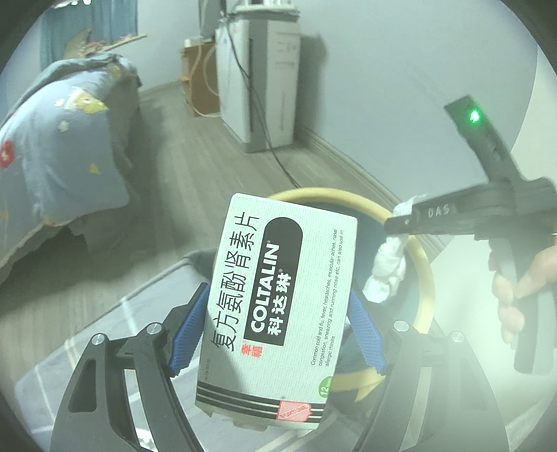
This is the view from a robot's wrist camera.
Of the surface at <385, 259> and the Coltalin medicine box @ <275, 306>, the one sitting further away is the surface at <385, 259>.
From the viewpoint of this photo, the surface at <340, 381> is 5.7 inches away.
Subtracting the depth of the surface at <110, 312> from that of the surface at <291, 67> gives 18.0 inches.
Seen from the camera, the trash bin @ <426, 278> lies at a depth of 8.4 inches.
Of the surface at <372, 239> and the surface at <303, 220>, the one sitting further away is the surface at <372, 239>.
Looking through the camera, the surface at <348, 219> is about 4.4 inches away.
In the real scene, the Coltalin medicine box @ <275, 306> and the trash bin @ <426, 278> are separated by 8.6 inches, point to point.
